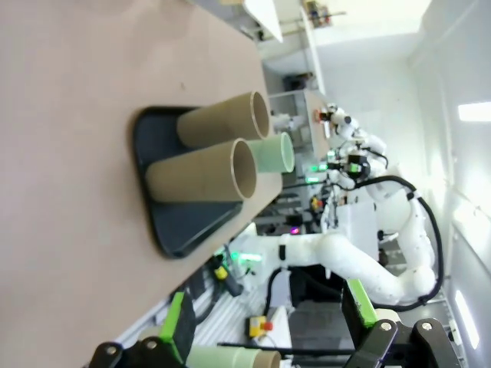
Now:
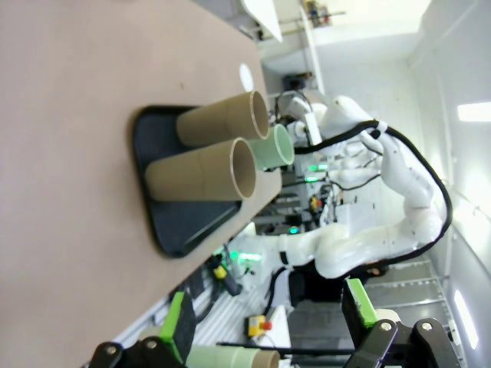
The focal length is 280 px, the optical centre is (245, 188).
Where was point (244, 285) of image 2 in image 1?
[245, 286]
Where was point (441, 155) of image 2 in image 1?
[442, 154]
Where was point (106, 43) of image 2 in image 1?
[106, 44]
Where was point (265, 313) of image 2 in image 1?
[265, 314]
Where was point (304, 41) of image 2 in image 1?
[304, 42]
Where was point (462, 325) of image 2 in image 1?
[463, 325]
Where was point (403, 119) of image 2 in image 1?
[404, 119]
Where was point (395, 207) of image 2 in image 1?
[396, 207]
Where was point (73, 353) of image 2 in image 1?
[74, 353]
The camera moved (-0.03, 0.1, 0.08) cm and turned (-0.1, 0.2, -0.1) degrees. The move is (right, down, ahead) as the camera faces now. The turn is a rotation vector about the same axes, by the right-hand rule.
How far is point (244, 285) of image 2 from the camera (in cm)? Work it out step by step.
In image 1: (245, 286)
Lens distortion: small
Without the rotation = (245, 286) rotated by (0.1, -0.2, 0.1) degrees = (244, 285)
Shift in x = 244 - 244 = 0 px, too small to triangulate
Depth ≈ 97.7 cm
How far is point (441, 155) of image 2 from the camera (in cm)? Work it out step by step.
In image 1: (442, 154)
Lens distortion: too large to triangulate
Depth ≈ 370.5 cm
